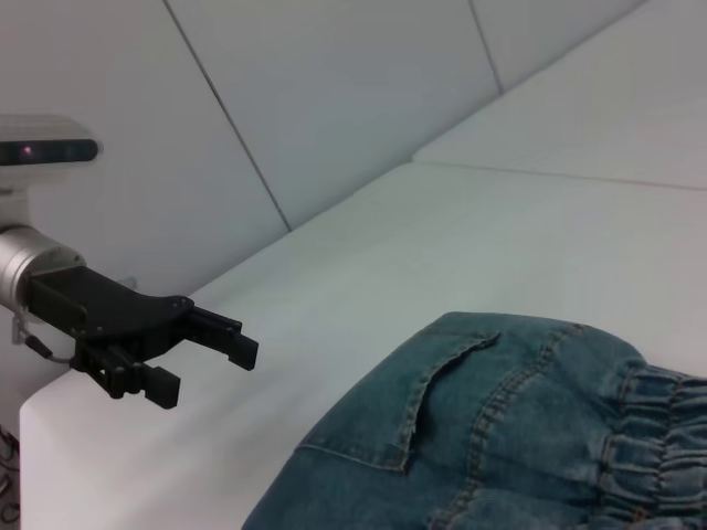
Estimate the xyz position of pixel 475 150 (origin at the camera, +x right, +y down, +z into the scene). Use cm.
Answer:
(14.9, -15.1, 87.4)

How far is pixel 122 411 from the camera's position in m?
0.673

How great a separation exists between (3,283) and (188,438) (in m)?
0.203

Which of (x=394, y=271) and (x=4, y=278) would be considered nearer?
(x=4, y=278)

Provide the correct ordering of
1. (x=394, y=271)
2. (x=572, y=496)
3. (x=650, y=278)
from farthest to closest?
(x=394, y=271), (x=650, y=278), (x=572, y=496)

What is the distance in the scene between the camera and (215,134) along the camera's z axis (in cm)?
84.9

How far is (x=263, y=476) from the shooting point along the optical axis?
1.552 feet

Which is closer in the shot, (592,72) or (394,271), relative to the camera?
(394,271)

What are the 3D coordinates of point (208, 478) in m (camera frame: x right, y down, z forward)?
(-0.114, 0.158, 0.502)

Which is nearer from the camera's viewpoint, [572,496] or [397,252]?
[572,496]

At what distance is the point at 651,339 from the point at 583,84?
0.578 meters

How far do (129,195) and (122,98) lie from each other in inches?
4.57

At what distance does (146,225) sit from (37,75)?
0.685 feet

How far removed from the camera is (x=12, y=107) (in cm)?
74.3

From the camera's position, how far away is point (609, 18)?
105.8 centimetres

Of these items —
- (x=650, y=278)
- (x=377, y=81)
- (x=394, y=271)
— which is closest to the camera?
(x=650, y=278)

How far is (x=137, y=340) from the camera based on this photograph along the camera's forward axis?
423mm

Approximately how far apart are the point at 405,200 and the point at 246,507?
0.472m

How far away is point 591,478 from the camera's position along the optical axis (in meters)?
0.329

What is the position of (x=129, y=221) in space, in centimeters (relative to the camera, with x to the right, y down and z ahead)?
(-28.8, -5.6, 83.7)

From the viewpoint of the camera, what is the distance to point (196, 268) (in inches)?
35.28

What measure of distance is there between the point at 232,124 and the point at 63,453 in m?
0.433

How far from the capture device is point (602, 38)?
1.054 meters
